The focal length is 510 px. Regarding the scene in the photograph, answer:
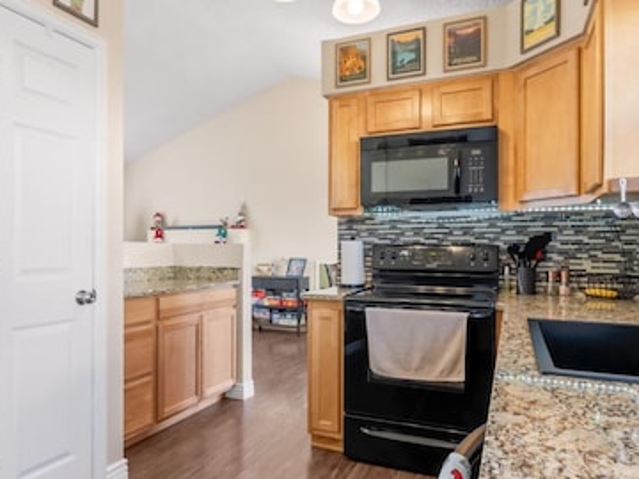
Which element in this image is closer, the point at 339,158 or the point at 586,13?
the point at 586,13

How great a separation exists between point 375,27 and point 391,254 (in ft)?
7.84

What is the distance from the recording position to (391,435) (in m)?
2.52

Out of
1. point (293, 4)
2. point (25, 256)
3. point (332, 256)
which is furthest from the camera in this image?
point (332, 256)

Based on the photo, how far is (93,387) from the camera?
85.7 inches

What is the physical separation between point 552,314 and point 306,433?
1.69m

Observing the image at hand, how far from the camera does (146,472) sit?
2449 millimetres

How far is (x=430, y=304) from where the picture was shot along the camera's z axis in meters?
2.49

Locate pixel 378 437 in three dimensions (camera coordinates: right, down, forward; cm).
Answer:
(30, 100, 254)

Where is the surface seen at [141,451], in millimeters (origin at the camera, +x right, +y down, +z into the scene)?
(-988, 1172, 2719)

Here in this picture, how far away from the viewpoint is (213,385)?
353 cm

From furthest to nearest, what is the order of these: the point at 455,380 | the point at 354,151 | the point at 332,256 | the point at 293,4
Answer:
the point at 332,256
the point at 293,4
the point at 354,151
the point at 455,380

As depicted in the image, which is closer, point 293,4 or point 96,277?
point 96,277

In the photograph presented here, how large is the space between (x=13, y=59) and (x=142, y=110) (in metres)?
5.13

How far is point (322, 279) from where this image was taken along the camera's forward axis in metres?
6.79

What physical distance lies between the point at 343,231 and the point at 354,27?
248cm

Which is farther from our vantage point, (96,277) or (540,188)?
(540,188)

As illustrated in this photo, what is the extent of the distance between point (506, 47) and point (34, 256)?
2.50m

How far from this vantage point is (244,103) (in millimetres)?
7385

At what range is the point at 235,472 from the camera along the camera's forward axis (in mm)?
2478

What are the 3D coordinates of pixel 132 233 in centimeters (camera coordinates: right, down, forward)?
(-315, -9, 843)

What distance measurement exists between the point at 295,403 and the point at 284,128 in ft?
14.6

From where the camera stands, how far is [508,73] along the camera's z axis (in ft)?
9.18
